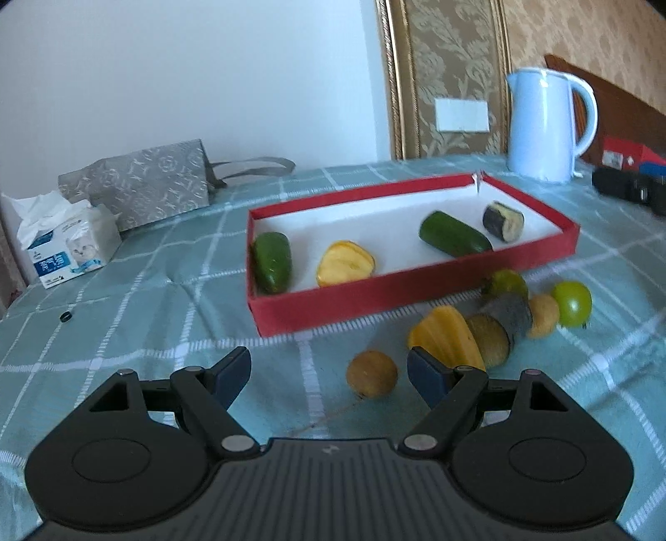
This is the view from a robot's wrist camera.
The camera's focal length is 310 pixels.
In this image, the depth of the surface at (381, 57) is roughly 599 millimetres.
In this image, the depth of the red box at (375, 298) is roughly 214 millimetres.
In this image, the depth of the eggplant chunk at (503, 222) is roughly 275 millimetres.
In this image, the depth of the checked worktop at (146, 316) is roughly 245 millimetres.
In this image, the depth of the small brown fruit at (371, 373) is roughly 154 millimetres.
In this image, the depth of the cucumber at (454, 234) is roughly 265 millimetres.
